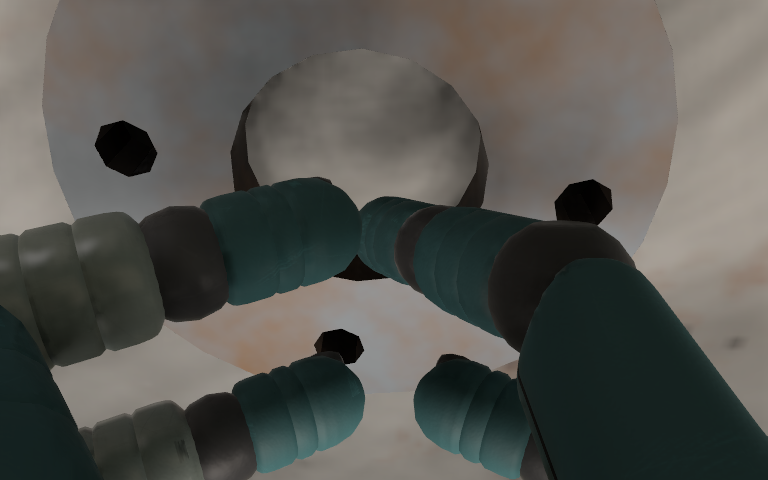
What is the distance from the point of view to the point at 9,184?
162 mm

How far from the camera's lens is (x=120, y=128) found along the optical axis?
0.15m

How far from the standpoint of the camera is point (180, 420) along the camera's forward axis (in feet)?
0.33

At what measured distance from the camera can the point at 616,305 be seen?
6.4cm

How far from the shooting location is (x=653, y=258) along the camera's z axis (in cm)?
17.1

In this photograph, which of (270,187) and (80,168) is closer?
(270,187)

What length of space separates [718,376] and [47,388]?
0.212 feet

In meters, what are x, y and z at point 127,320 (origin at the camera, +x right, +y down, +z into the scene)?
(-0.032, 0.010, 0.076)

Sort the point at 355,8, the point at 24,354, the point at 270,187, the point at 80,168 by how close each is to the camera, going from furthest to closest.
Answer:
1. the point at 80,168
2. the point at 355,8
3. the point at 270,187
4. the point at 24,354

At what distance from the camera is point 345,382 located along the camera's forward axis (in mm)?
110

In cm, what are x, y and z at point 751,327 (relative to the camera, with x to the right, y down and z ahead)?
(10.9, 2.6, 18.4)

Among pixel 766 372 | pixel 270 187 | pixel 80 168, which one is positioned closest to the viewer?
pixel 270 187

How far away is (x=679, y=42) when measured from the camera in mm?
140

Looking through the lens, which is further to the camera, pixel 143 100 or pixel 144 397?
pixel 144 397

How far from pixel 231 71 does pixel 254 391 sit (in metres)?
0.07

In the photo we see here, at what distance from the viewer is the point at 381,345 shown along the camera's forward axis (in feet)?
0.56

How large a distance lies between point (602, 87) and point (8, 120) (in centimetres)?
14.0

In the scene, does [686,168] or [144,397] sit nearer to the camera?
[686,168]

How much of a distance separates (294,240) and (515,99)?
0.07 meters

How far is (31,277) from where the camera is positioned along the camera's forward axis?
0.07 metres

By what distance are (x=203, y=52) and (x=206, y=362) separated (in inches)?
4.15

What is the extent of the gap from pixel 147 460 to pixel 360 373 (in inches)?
3.39

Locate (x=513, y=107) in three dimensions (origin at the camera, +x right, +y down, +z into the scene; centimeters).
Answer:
(2.7, -2.8, 13.2)
